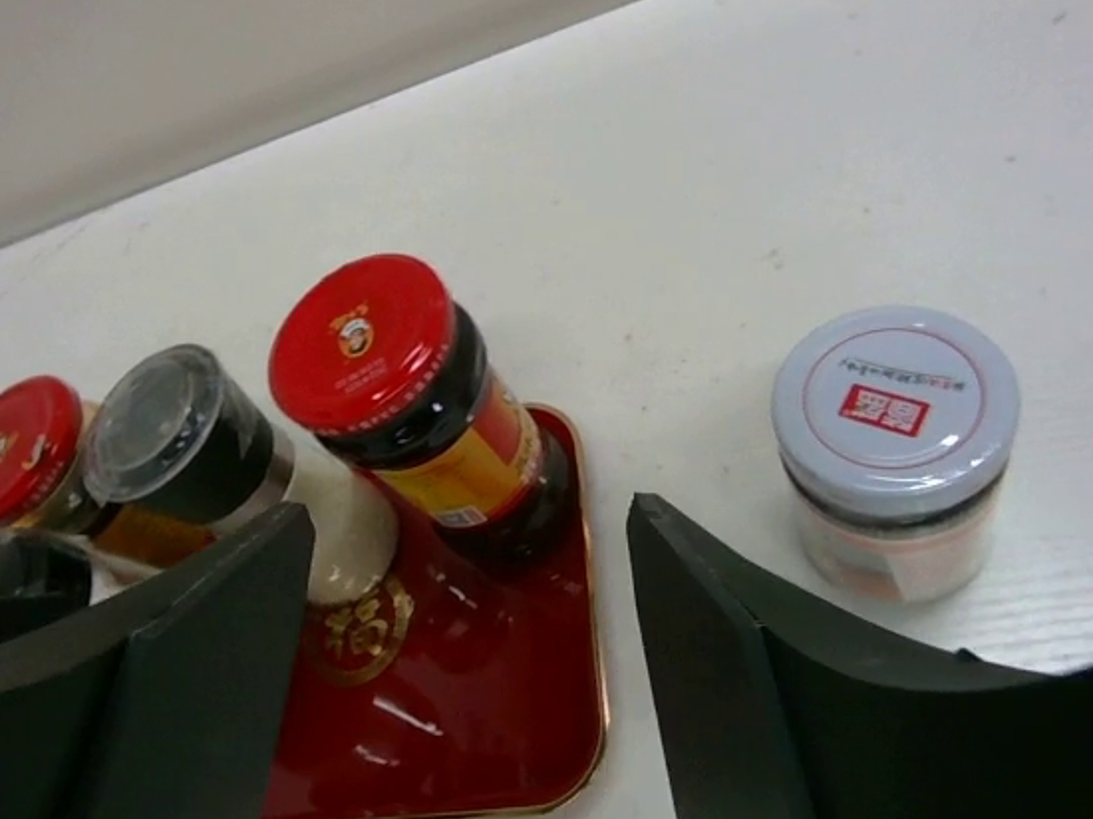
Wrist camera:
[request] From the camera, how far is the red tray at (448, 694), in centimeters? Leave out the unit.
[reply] 32.1
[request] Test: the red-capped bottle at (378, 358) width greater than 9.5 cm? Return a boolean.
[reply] false
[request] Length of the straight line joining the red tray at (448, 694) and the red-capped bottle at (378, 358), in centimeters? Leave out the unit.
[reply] 15.7
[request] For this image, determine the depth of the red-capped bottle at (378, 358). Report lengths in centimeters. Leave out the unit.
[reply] 23.8
